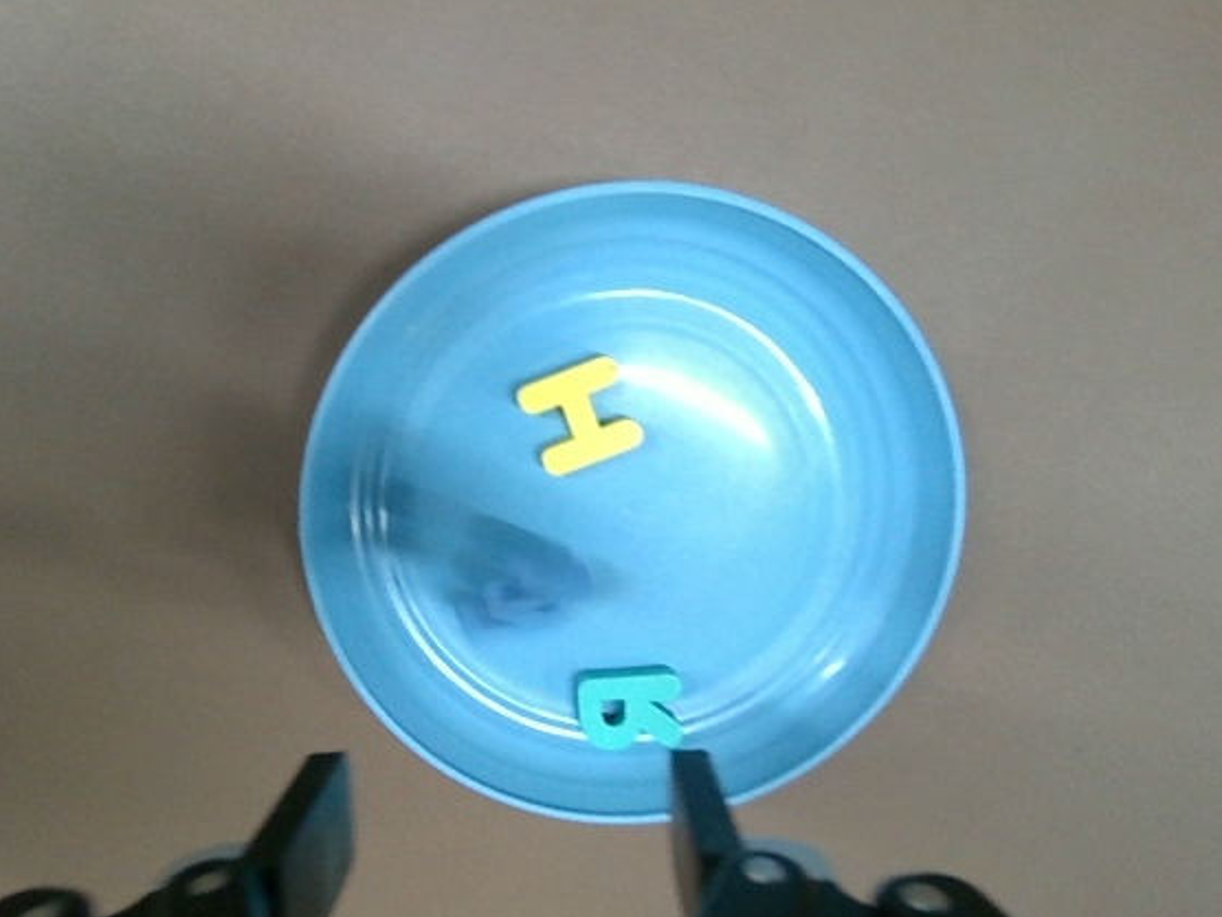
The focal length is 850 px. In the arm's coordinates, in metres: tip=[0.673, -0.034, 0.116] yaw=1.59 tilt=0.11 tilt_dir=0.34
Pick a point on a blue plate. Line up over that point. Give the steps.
Blue plate: pixel (825, 471)
Going straight down, the gripper lands at: (515, 583)
Offset right in the picture ≈ 0.099 m
Offset up in the picture ≈ 0.035 m
Picture right, in the arm's axes = (cos(yaw), sin(yaw)) = (cos(1.59), sin(1.59)) = (-0.019, 1.000)
Picture up, in the arm's axes = (-sin(yaw), cos(yaw)) = (-1.000, -0.019)
Move = offset right × picture right + offset up × picture up = 0.099 × (-0.019, 1.000) + 0.035 × (-1.000, -0.019) = (-0.037, 0.098) m
Target = tip + move = (0.673, -0.034) + (-0.037, 0.098) = (0.636, 0.064) m
Distance to move = √((-0.037)² + 0.098²) = 0.105 m
Already lined up (within 0.02 m)? 0.105 ≥ 0.02, so no
